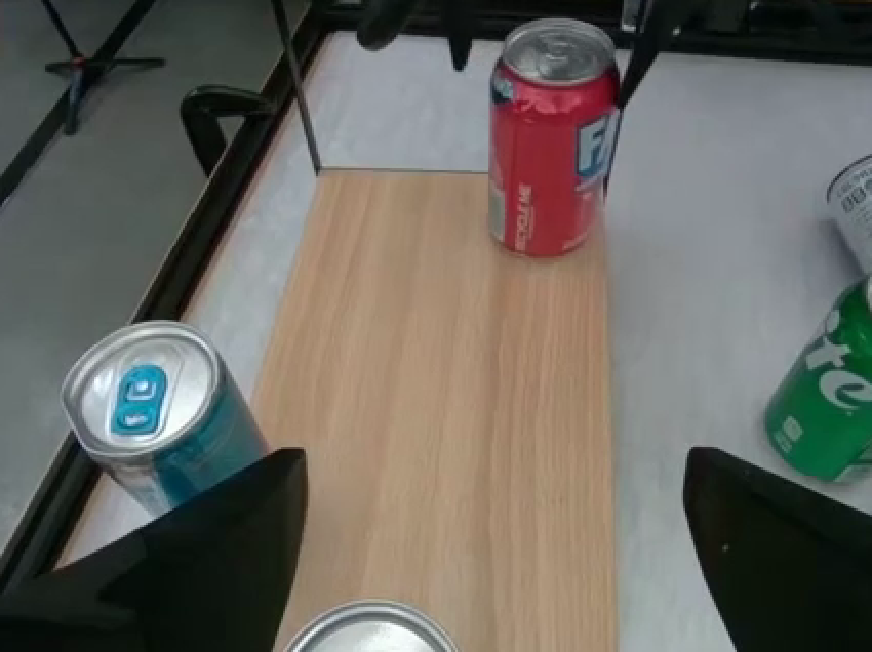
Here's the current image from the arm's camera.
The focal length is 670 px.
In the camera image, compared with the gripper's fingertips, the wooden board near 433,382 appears higher.
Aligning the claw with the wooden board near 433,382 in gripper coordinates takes 0.3in left and 3.3in down.
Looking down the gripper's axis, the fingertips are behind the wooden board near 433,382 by 9.7in.
